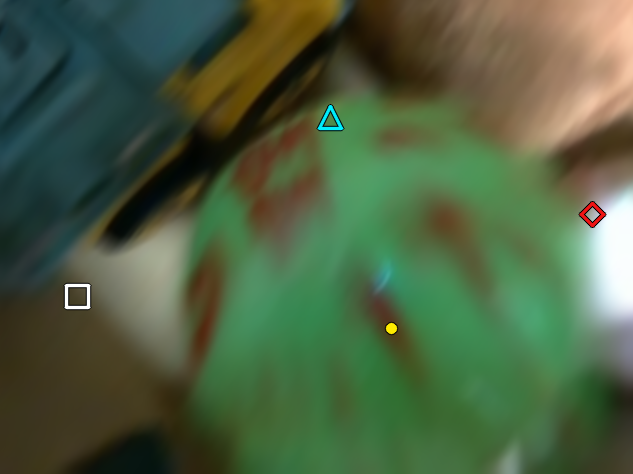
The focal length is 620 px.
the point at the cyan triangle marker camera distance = 10.6 centimetres
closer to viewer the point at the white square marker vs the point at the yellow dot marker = the point at the yellow dot marker
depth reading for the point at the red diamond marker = 12.9 centimetres
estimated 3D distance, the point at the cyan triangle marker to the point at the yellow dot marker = 3.8 centimetres
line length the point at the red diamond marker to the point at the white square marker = 13.5 centimetres
